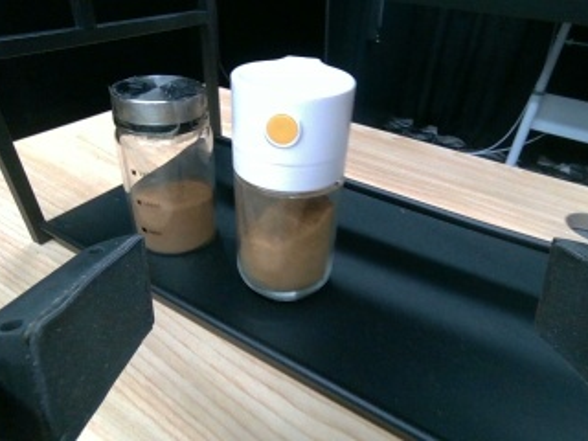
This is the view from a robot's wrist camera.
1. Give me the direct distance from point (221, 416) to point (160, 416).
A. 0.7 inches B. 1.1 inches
B. 1.1 inches
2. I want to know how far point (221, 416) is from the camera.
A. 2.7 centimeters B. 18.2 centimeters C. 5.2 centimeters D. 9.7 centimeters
B. 18.2 centimeters
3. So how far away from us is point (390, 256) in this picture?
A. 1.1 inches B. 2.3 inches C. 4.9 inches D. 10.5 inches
D. 10.5 inches
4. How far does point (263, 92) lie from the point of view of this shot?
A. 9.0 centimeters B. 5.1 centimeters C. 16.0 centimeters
C. 16.0 centimeters
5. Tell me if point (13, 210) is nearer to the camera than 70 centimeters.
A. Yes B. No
A. Yes
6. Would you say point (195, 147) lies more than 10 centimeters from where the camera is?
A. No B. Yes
B. Yes
